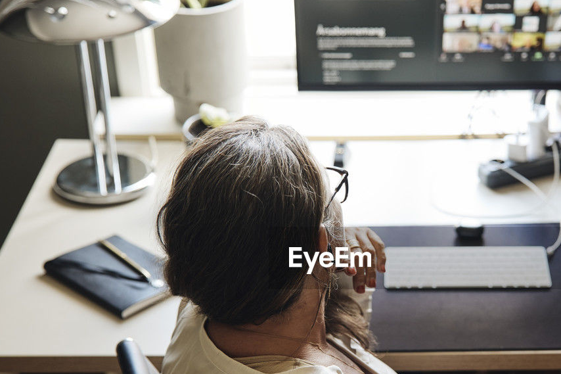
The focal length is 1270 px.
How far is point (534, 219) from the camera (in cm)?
231.7
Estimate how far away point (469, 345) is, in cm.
199.8
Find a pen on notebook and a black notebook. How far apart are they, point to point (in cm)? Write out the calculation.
Pen on notebook: at (131, 262), depth ≈ 212.3 cm
Black notebook: at (111, 276), depth ≈ 209.8 cm
Gap in the image plane ≈ 3.6 cm
Depth gap = 212.3 − 209.8 = 2.5 cm
Straight-line distance = √(gap in the image plane² + depth gap²) = √(3.6² + 2.5²) = 4.4 cm
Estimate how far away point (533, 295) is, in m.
2.117
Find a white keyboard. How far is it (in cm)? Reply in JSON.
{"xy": [466, 267], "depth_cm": 217.3}
